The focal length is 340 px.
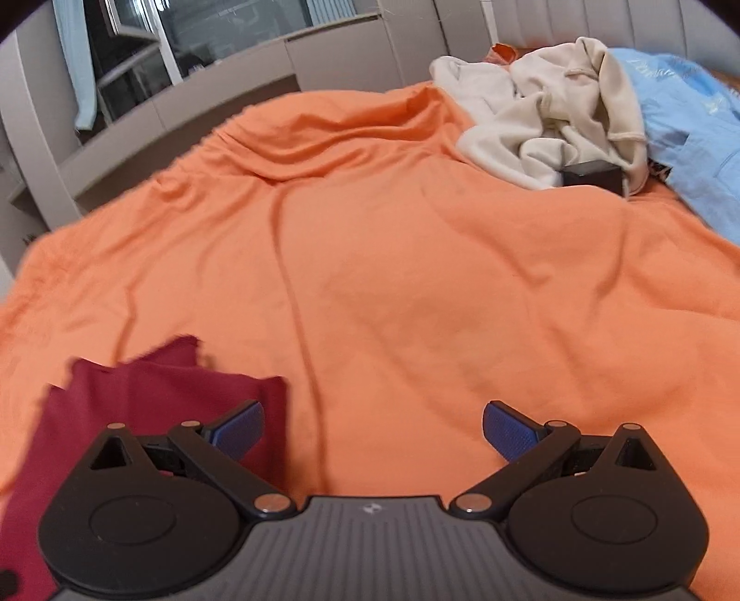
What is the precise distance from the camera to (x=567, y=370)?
0.16 meters

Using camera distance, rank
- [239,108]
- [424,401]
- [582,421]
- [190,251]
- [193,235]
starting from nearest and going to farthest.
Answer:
[582,421] < [424,401] < [190,251] < [193,235] < [239,108]

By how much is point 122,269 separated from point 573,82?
0.78 metres

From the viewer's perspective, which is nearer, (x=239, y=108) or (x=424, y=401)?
(x=424, y=401)

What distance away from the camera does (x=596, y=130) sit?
28.3cm

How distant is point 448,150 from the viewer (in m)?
0.40

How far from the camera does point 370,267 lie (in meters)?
0.24

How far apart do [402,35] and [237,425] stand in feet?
5.71

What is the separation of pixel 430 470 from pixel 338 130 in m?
0.59

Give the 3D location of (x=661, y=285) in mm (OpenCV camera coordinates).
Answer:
(190, -24, 168)

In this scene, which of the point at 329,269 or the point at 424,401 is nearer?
the point at 424,401

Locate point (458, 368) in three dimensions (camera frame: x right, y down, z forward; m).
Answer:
(0.047, 0.026, 0.190)

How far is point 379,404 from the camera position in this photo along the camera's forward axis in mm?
193

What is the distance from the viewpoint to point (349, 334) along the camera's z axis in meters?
0.23

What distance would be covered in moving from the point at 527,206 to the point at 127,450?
264mm

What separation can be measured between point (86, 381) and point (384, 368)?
28.5cm

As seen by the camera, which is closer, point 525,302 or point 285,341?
point 525,302

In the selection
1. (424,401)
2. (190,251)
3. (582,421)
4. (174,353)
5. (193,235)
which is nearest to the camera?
(582,421)

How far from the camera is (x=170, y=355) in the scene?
0.787 ft

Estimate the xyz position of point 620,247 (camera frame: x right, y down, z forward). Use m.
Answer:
(0.168, -0.051, 0.186)

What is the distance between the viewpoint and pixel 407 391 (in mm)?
195

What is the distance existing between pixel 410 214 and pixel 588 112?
26.3cm

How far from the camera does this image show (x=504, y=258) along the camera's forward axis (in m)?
0.21
